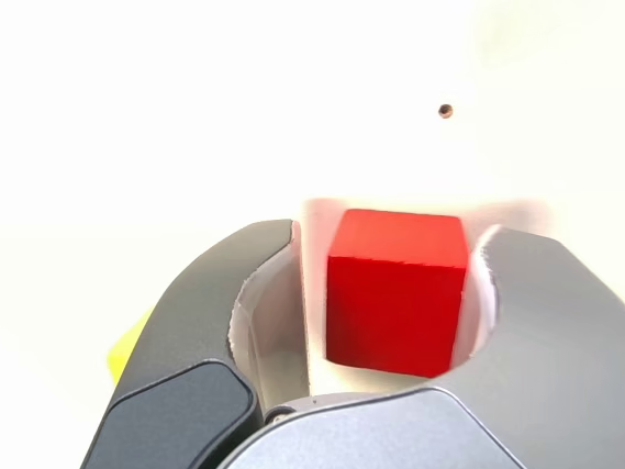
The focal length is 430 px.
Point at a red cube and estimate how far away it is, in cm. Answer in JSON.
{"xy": [395, 264], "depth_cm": 11.7}
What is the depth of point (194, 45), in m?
0.143
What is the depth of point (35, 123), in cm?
17.1
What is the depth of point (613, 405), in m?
0.057
